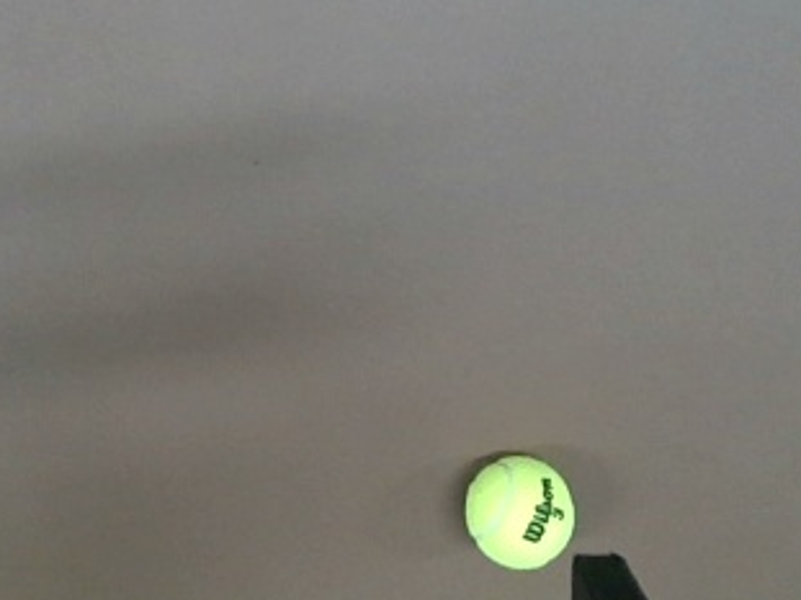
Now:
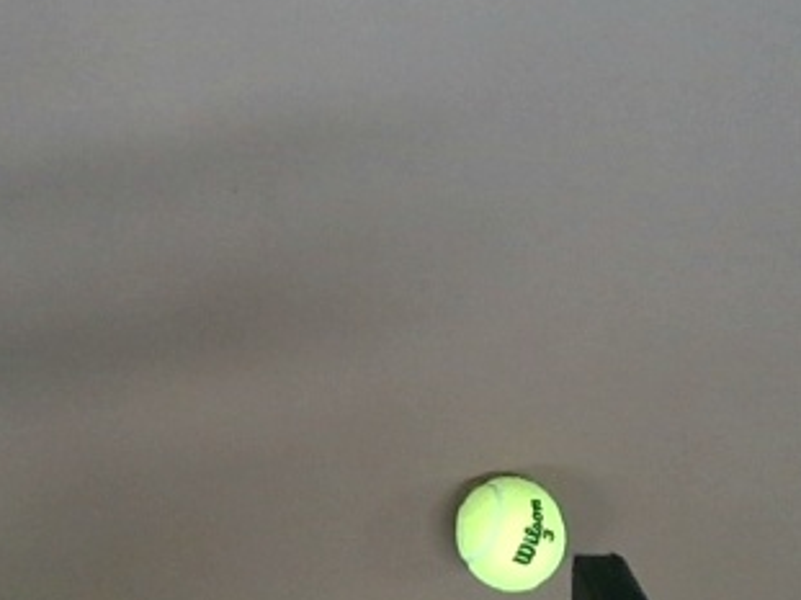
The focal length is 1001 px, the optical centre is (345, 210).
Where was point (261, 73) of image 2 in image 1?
[285, 47]
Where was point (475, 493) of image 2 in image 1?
[485, 471]
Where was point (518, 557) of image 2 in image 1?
[528, 534]
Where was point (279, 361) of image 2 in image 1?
[294, 336]
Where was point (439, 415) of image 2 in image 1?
[451, 394]
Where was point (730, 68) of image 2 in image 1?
[751, 54]
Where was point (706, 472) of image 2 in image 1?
[715, 457]
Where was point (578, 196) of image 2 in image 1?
[596, 179]
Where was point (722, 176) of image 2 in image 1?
[740, 162]
